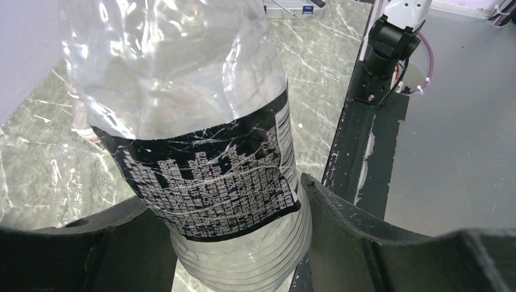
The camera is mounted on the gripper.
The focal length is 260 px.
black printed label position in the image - [213, 177]
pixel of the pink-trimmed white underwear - not in the image
